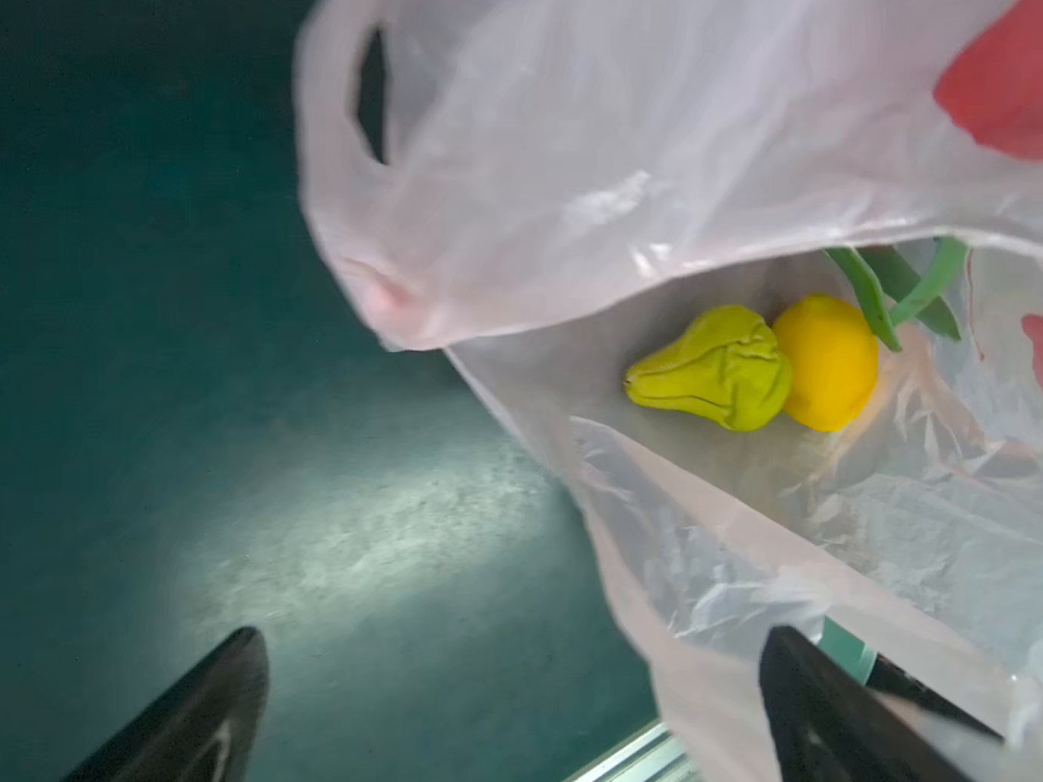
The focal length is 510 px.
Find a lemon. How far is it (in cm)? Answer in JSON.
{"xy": [827, 342], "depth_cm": 29.7}
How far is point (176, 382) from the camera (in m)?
0.206
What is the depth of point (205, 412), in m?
0.212
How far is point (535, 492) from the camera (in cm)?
28.8
